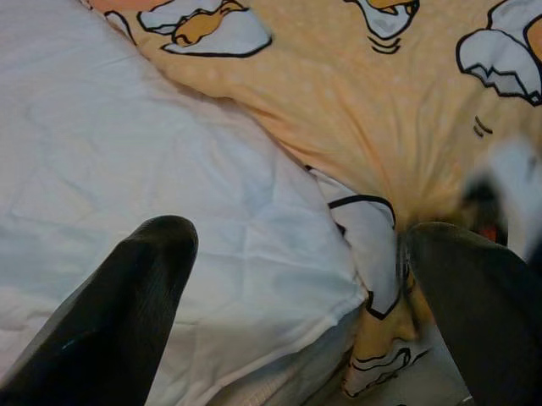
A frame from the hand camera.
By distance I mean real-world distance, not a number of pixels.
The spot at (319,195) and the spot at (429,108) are 147 millimeters apart.
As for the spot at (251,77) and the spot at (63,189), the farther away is the spot at (251,77).
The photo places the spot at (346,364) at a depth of 432 millimeters.
